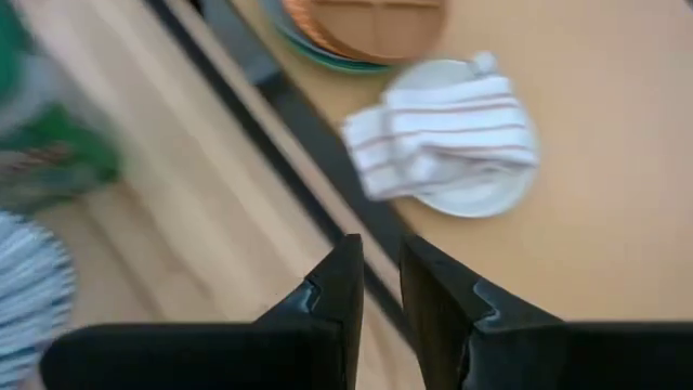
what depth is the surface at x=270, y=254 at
About 411 mm.

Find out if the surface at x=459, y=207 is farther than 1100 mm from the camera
No.

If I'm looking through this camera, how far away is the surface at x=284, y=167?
About 440 mm.

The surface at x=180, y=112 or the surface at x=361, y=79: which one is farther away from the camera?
The surface at x=361, y=79.

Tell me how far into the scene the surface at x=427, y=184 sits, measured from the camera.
About 430 mm.

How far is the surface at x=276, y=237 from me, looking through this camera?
About 417 mm.

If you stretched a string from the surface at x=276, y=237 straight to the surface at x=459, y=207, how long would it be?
About 235 mm.

